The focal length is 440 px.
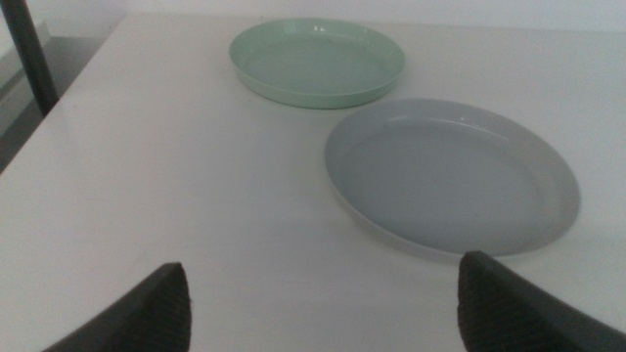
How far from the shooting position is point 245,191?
336mm

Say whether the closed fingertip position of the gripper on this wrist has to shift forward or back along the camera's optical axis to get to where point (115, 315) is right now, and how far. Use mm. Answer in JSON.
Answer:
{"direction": "back", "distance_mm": 31}

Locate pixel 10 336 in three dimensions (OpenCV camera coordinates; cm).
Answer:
(-16.3, 8.6, 23.8)

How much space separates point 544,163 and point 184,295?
35.0 cm

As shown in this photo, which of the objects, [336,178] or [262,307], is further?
[336,178]

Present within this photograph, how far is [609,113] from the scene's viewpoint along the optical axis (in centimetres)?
45.5

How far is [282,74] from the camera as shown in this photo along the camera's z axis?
0.482m

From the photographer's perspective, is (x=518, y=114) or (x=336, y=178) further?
(x=518, y=114)

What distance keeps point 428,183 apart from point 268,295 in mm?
159

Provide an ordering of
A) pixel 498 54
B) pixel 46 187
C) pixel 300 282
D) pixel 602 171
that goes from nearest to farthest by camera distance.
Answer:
1. pixel 300 282
2. pixel 46 187
3. pixel 602 171
4. pixel 498 54

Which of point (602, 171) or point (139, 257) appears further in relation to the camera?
point (602, 171)

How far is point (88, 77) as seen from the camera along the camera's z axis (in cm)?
45.8

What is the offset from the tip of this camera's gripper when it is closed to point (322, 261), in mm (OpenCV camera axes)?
(2, 24, 168)

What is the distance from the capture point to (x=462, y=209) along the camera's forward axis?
0.327 metres

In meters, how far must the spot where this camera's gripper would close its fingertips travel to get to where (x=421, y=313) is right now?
0.162

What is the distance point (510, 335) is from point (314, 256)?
0.203 m

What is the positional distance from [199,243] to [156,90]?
0.216 m

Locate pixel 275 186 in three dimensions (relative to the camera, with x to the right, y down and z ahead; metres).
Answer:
(-0.029, 0.008, 0.341)

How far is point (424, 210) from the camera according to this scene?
0.326 meters

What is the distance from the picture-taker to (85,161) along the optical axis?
35.3 cm

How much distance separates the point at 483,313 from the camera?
0.103m

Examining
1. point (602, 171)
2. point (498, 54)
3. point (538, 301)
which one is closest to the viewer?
point (538, 301)

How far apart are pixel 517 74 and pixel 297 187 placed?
1.084 ft

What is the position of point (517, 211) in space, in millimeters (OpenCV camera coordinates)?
(152, 26, 330)

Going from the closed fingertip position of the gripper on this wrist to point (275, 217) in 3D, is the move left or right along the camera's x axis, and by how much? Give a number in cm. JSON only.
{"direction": "left", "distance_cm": 3.1}

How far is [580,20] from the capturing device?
613mm

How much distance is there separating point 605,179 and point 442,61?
0.783 ft
